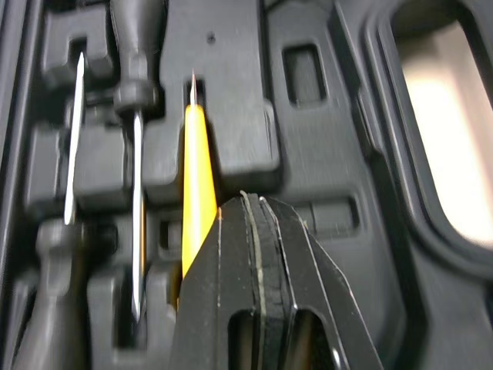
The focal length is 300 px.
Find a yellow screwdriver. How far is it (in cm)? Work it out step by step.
Pixel: (198, 177)
Endpoints: (183, 176), (213, 176)
Size in the image = 213 − 183 = 30 px
Actual size ≈ 1.0 cm
Depth = focal length × actual size ÷ size in the image = 300 × 1.0 ÷ 30 = 10.0 cm
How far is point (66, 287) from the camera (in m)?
0.098
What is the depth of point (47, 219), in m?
0.115
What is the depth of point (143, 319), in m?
0.099
